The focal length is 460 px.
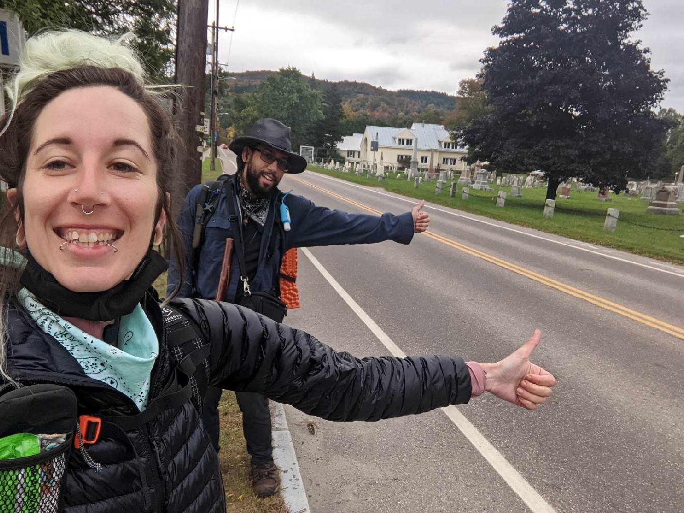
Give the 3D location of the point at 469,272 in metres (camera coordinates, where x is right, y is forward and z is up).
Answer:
(2.58, 9.26, -0.32)

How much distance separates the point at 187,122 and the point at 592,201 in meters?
31.2

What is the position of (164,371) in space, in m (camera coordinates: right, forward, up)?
(-0.46, 1.21, -0.30)

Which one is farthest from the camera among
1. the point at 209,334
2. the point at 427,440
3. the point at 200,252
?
the point at 427,440

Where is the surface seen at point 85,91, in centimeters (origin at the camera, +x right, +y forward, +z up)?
(-61, 112, 39)

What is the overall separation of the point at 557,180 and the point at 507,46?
7.81 m

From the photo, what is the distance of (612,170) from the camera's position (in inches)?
885

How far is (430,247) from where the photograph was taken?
1157cm

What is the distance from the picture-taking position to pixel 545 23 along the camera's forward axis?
23.8m

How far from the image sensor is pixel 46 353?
3.27ft

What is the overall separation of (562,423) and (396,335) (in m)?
2.25

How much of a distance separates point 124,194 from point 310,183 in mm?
31709

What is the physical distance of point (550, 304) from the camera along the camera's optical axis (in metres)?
7.29

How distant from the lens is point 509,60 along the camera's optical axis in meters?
24.9

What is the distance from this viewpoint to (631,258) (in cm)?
1130

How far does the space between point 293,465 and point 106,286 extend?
102 inches

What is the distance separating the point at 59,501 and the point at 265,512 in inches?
85.0

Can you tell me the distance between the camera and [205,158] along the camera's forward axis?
6034cm

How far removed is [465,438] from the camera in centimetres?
375

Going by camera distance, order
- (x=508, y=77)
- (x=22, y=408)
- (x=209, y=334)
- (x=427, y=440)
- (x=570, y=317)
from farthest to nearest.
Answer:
(x=508, y=77) > (x=570, y=317) > (x=427, y=440) > (x=209, y=334) > (x=22, y=408)

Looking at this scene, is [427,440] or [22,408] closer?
[22,408]

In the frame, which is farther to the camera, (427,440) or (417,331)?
(417,331)

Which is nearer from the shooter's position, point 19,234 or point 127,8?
point 19,234
